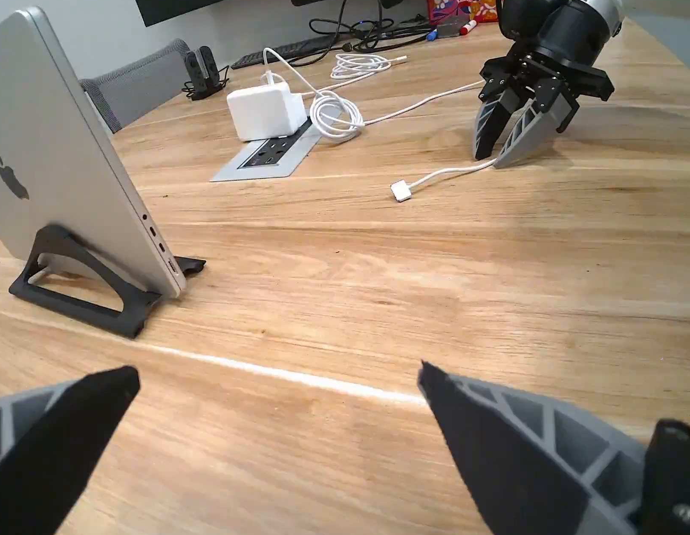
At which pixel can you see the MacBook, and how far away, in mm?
[12,128], 252 mm

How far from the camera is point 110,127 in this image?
3.241 feet

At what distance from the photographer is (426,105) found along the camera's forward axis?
59.0 centimetres

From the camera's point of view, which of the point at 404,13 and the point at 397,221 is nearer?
the point at 397,221

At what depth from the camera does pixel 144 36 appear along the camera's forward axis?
140.3 centimetres

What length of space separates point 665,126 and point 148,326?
1.793 feet

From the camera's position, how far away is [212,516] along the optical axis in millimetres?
188

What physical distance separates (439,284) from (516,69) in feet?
0.880

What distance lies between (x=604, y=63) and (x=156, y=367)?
735 mm

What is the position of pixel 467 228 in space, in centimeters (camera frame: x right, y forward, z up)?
(9.8, 33.9, 3.1)

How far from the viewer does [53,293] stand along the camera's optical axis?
14.02 inches

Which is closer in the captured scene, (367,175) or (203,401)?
(203,401)

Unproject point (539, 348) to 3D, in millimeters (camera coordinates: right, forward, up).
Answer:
(109, 238, -45)

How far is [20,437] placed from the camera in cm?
6.1

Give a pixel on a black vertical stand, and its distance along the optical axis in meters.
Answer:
(90,305), 0.327 meters

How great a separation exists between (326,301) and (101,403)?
217mm

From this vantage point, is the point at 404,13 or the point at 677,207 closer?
the point at 677,207

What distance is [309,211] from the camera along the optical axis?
407mm

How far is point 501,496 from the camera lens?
7.9 centimetres
